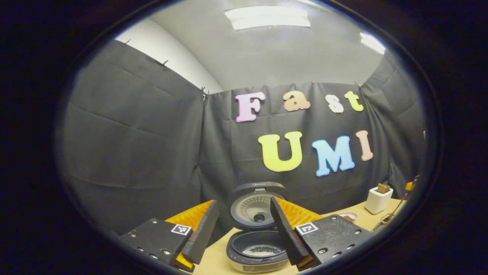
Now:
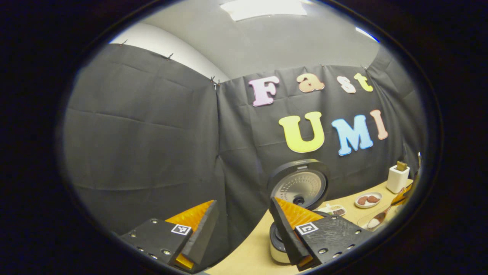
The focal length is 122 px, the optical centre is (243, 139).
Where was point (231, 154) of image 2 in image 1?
[209, 166]
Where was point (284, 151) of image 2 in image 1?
[259, 169]
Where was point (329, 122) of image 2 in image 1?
[310, 142]
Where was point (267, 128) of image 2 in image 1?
[246, 144]
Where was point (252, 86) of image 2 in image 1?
[238, 101]
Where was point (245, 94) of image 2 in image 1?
[230, 108]
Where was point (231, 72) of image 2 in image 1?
[225, 83]
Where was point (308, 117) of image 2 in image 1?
[288, 136]
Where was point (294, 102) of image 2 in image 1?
[276, 120]
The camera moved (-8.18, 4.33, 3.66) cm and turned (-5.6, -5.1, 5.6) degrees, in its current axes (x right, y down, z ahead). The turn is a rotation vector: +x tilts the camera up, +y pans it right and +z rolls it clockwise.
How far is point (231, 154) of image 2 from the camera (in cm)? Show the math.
Match in image 1: (209, 166)
Lens distortion: too large to triangulate
Depth by eye ≈ 102.5 cm
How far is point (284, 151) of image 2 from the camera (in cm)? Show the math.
Match in image 1: (259, 169)
Lens distortion: too large to triangulate
Depth by eye ≈ 88.9 cm
